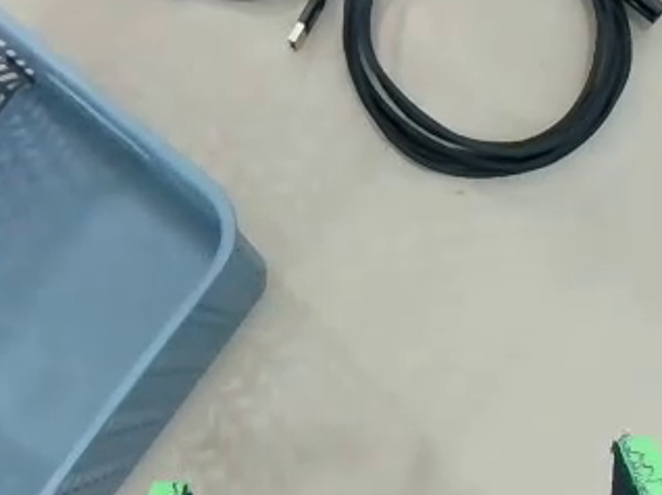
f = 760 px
### Camera distance of the point at (477, 479) in inches? Reply in plain English.
I'd estimate 15.0 in.

### Need depth of the large coil at (484, 159) from the camera. Report lengths in inches. Reply in plain English.
About 15.5 in.

### Compute the depth of the point at (402, 192) in camera coordinates. Report lengths in inches. Reply in plain English.
Roughly 16.0 in.

### Distance between the point at (579, 44) and the large coil at (484, 159) please
Report lengths in inches. Reply in plain English.
The distance is about 3.7 in.

### How much distance lies between the point at (506, 381) and the point at (109, 340), point to point in inches? Reply in plain English.
That's roughly 8.7 in.

### How far off is the point at (506, 381) from whoever took this picture in inches? Reply in plain English.
Around 15.3 in.

### Estimate how far from the lens the point at (579, 44) is. Report lengths in inches. Reply in plain English.
I'd estimate 16.1 in.

